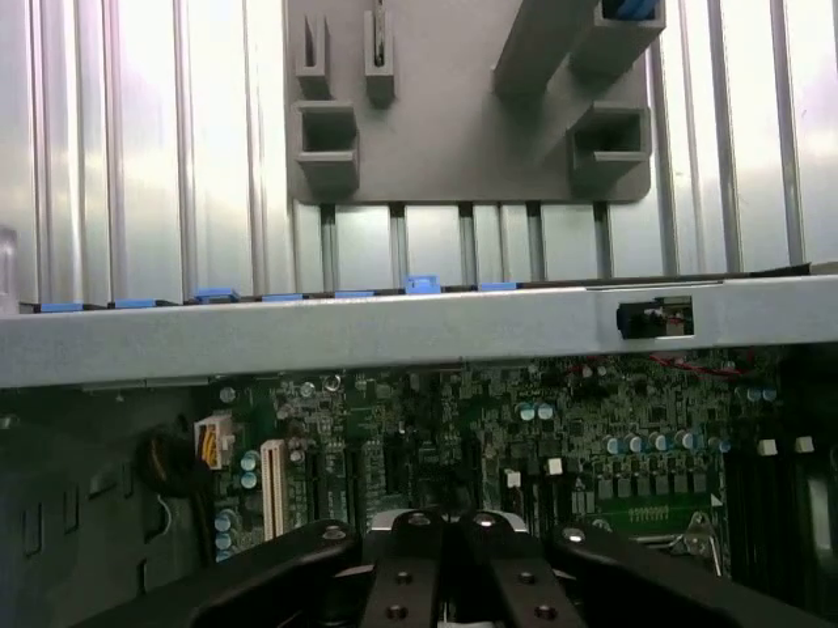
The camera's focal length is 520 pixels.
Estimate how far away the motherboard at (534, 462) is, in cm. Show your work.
Physical size ≈ 27.0 cm
Endpoints: (207, 462), (723, 462)
Size in pixels = 723 − 207 = 516 px
Distance from the camera = focal length × physical size / size in pixels = 520 × 27.0 / 516 = 27.2 cm
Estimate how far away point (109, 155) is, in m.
0.292
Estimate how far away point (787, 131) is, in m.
0.312
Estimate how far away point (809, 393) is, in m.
0.277
